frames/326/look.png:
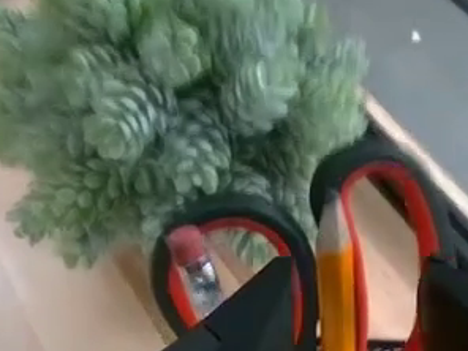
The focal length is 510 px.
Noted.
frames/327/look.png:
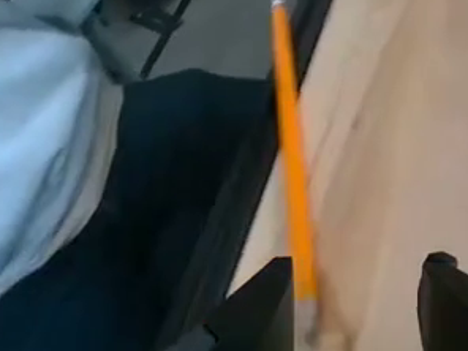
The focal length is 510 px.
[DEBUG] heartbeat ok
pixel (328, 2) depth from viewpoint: 270 mm
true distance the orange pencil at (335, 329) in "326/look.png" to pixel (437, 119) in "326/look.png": 1497 mm
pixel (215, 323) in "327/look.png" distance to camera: 74 mm
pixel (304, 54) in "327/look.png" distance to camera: 253 mm
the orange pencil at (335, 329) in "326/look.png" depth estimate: 112 mm
